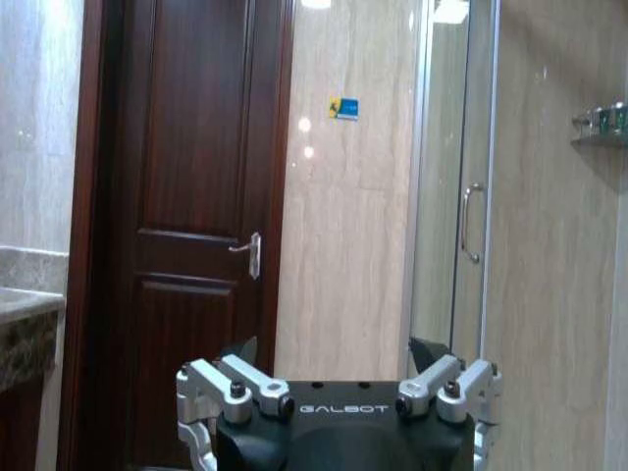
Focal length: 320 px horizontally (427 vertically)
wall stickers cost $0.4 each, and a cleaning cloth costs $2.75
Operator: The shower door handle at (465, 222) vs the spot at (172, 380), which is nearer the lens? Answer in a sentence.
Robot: The nearer one is the shower door handle at (465, 222).
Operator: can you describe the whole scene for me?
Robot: a black and silver gripper labelled galbot is at the bottom, facing a beige marble-look wall with a small blue and yellow sticker on it. there's a closed dark reddish-brown wooden door to the left and a glass door with a metal handle to the right. part of a stone counter shows on the far left, and a small shelf holding a few shiny items is on the far right.
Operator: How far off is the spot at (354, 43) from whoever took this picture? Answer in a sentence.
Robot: It's about 1.29 m away.
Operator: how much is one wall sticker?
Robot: one wall sticker costs $0.4.
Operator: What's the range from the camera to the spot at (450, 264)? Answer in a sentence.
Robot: Its depth is about 0.90 m.
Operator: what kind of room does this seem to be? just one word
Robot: bathroom
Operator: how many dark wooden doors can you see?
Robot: there's one dark wooden door.
